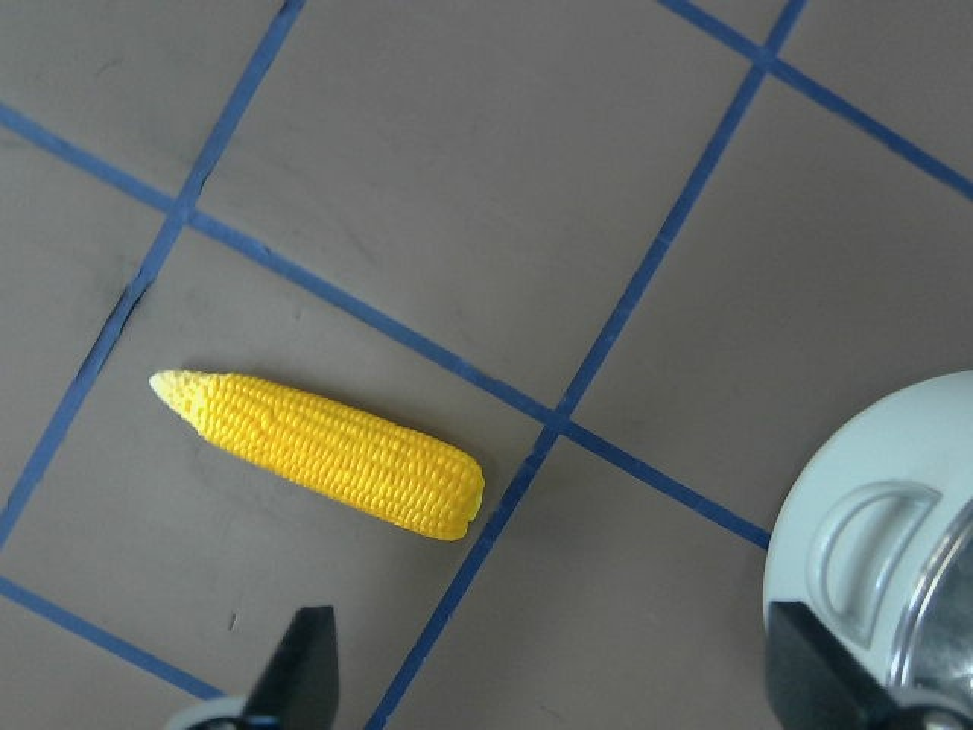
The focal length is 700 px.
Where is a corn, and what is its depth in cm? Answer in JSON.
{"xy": [393, 472], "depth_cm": 35.5}
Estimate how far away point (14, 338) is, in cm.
38.5
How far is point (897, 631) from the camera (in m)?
0.281
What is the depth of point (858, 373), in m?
0.410
